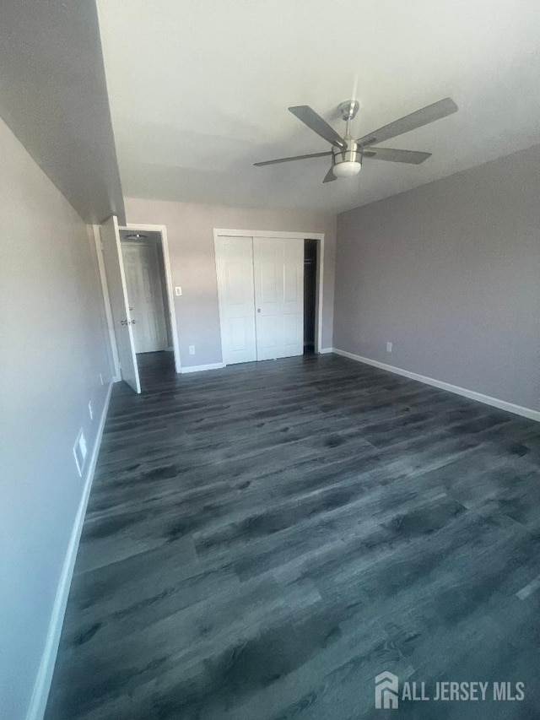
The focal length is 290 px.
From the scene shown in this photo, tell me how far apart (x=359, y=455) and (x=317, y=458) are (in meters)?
0.34

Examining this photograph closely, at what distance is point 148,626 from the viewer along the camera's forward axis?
1216 millimetres

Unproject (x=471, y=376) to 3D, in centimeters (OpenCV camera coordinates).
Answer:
(229, 19, 334)

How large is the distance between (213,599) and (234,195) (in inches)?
159

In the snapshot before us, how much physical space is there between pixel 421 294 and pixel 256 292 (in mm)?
2426

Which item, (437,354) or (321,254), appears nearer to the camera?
(437,354)

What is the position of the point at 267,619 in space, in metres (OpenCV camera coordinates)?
(-0.01, 1.10, 1.24)

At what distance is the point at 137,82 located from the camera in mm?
1624

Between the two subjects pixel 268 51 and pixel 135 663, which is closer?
pixel 135 663

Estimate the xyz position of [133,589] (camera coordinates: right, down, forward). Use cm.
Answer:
(-63, 107, 136)

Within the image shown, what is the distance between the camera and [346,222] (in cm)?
482

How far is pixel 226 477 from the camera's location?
2.14m

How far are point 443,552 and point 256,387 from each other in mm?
2708

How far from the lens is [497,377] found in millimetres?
3094

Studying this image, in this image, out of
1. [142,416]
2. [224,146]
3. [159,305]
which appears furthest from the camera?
[159,305]

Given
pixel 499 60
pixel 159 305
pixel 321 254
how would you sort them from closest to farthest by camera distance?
1. pixel 499 60
2. pixel 321 254
3. pixel 159 305

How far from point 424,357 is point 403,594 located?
3082 millimetres

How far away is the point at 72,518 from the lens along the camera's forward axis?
5.27ft

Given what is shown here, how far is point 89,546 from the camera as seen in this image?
1.60 meters

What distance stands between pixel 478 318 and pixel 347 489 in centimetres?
248

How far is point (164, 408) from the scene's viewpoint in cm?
334

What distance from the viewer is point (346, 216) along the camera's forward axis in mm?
4809

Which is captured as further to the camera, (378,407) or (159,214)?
(159,214)
